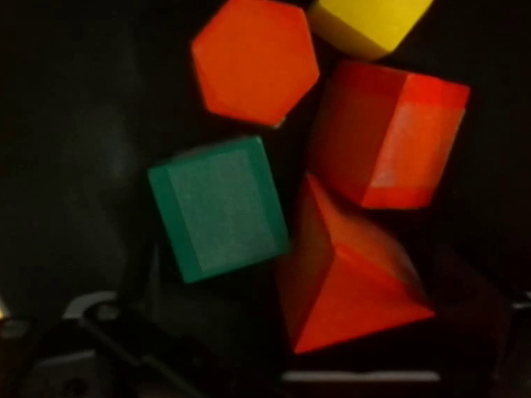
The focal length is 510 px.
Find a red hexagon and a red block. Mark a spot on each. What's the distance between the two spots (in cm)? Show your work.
Red hexagon: at (256, 59), depth ≈ 14.9 cm
Red block: at (393, 139), depth ≈ 14.6 cm
Offset across the image ≈ 4.5 cm
Depth offset = 14.9 - 14.6 = 0.3 cm
Straight-line distance = √(offset across the image² + depth offset²) = √(4.5² + 0.3²) = 4.5 cm
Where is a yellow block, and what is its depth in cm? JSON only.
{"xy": [376, 5], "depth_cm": 15.0}
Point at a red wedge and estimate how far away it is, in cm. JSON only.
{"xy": [354, 300], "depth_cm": 14.7}
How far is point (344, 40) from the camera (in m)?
0.16
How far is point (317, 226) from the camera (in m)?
0.15
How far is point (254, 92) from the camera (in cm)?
15.2
